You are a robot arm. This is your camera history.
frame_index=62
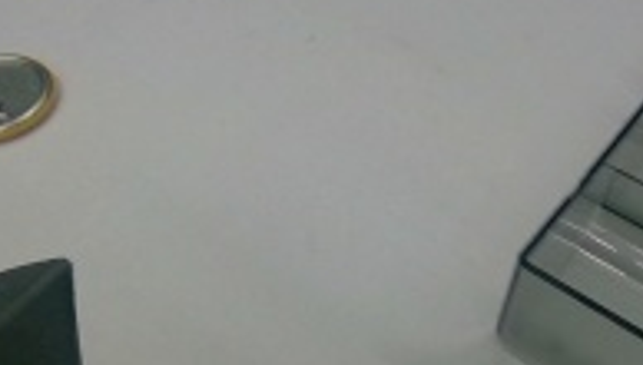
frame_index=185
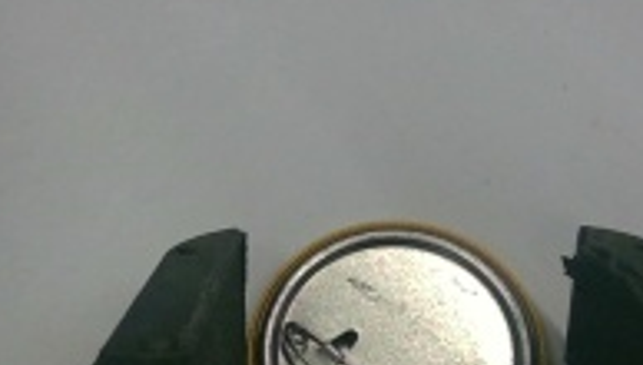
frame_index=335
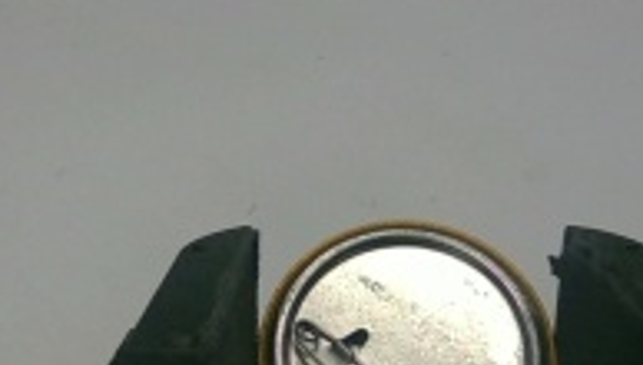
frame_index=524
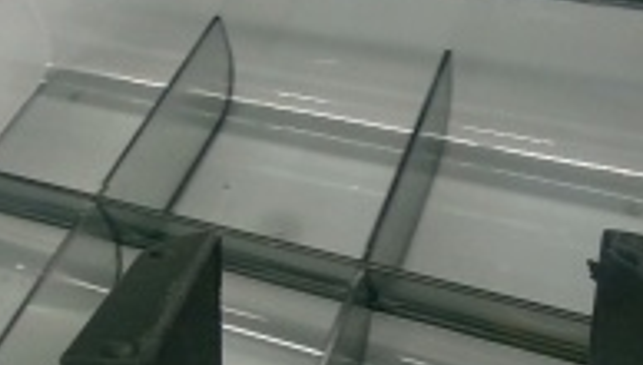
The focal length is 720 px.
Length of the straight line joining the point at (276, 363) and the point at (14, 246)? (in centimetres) 7.5
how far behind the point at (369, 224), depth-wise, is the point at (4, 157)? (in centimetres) 3.1
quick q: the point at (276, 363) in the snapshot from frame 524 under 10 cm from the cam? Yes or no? No
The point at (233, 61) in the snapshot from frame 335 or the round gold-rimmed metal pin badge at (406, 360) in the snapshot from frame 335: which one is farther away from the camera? point at (233, 61) in the snapshot from frame 335
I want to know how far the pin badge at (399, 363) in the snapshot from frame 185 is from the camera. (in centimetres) 10.4
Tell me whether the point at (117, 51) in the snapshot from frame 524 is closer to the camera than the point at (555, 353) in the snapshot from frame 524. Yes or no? No
